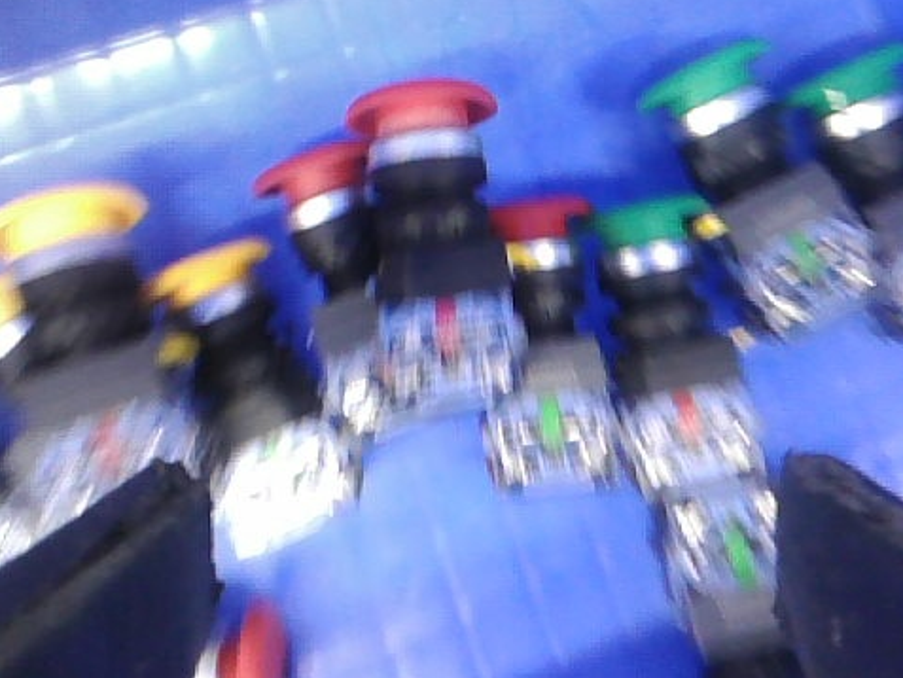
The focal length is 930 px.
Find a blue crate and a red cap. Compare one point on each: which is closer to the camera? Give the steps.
Blue crate: at (165, 42), depth ≈ 26.4 cm
Red cap: at (396, 108), depth ≈ 21.6 cm
Depths: 21.6 < 26.4
Answer: red cap
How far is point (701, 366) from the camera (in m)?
0.242
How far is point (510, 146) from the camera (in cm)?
26.8
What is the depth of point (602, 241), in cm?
24.8
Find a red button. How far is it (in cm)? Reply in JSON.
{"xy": [531, 218], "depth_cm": 23.9}
